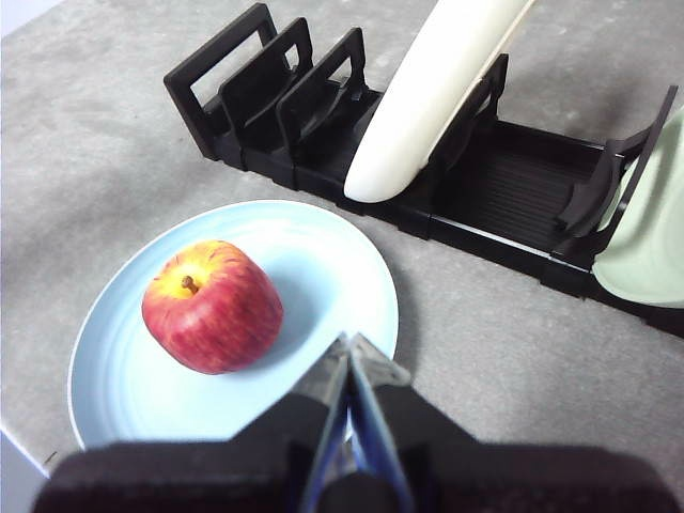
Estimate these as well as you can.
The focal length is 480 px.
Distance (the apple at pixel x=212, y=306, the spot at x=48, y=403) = 0.152 m
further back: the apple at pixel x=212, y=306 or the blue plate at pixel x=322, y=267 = The blue plate
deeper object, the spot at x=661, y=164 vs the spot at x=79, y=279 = The spot at x=79, y=279
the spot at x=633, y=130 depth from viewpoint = 0.362 m
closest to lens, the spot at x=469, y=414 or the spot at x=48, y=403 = The spot at x=469, y=414
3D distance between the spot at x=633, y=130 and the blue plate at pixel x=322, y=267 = 0.254 m
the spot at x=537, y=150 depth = 0.354 m
